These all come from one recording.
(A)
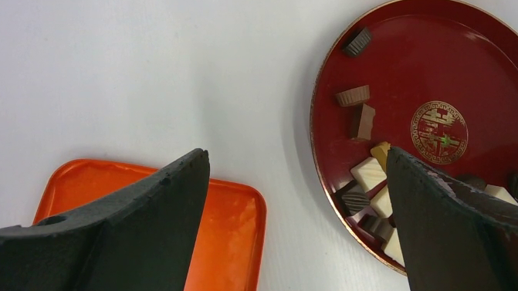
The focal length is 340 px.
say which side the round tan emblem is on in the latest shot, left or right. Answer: Right.
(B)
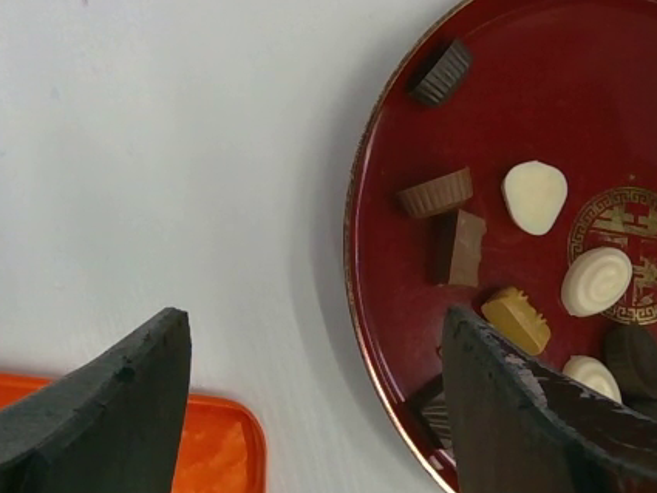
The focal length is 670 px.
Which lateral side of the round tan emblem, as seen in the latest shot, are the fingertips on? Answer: Left.
